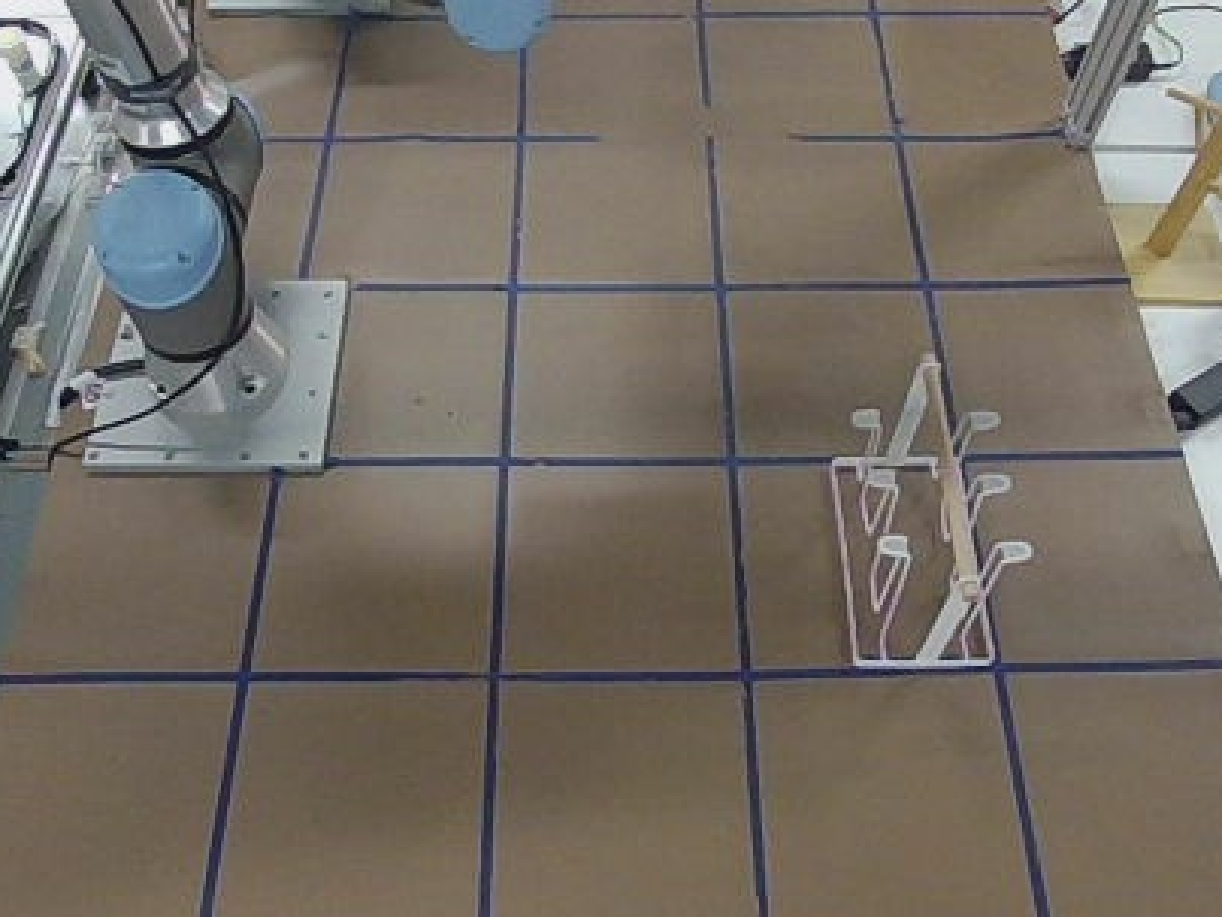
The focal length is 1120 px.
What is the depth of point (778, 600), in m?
1.098
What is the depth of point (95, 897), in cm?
96.2
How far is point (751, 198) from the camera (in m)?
1.364
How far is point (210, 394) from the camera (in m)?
1.160
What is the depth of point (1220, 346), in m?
1.344
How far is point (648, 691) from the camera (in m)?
1.054
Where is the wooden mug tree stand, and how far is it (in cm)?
(1181, 258), 139.4 cm
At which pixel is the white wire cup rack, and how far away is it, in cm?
(918, 573), 111.0 cm
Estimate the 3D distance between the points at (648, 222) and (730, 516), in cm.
41.5
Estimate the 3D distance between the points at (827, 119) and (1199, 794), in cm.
91.2
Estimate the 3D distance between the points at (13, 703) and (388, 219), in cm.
67.7
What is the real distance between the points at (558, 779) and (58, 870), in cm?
44.2
